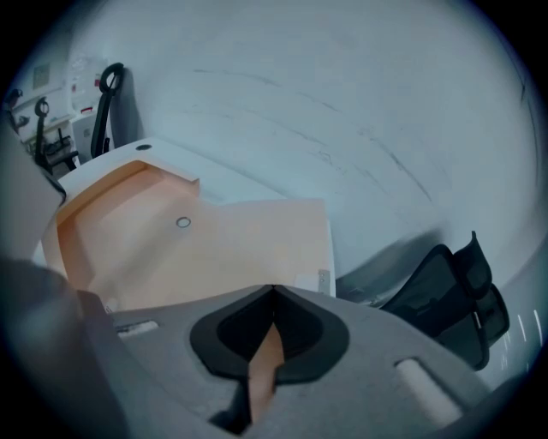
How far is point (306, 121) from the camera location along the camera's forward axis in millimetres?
308

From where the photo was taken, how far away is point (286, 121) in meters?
0.32

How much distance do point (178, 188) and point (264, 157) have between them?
269 mm

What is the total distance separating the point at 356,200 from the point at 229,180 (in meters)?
0.43

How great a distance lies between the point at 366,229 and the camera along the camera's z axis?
0.44 m

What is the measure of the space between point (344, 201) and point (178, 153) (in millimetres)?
638

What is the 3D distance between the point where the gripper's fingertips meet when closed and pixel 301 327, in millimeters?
48

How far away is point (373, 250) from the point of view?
485 millimetres

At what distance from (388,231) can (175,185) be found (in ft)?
2.39

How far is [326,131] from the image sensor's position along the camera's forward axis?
31.1 cm

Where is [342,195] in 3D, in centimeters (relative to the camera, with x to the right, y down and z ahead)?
(22.7, -8.0, 40.0)

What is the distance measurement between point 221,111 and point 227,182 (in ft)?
0.80

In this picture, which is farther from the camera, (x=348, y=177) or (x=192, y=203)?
(x=348, y=177)

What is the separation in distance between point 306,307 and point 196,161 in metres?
0.52

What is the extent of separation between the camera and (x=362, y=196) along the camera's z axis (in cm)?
38.5

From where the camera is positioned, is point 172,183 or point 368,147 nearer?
point 172,183

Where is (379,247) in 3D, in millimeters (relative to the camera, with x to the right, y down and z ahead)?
(457, 124, 468)

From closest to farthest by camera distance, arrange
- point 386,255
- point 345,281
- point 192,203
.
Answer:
point 192,203, point 386,255, point 345,281

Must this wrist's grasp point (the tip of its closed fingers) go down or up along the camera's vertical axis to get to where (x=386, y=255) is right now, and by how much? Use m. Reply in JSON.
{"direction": "down", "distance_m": 0.114}

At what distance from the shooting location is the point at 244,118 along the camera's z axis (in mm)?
337

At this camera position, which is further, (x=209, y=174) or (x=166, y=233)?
(x=209, y=174)

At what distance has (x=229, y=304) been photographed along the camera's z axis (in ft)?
0.23

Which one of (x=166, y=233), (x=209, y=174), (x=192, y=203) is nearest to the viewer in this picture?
(x=166, y=233)

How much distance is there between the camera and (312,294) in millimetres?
87

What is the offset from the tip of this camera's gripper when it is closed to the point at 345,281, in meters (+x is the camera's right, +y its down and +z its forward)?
(0.404, 0.302, 0.531)

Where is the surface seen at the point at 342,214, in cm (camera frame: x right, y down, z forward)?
(24.3, -1.5, 43.9)

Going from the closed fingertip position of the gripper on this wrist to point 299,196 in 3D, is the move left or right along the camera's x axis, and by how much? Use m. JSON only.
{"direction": "right", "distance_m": 0.091}
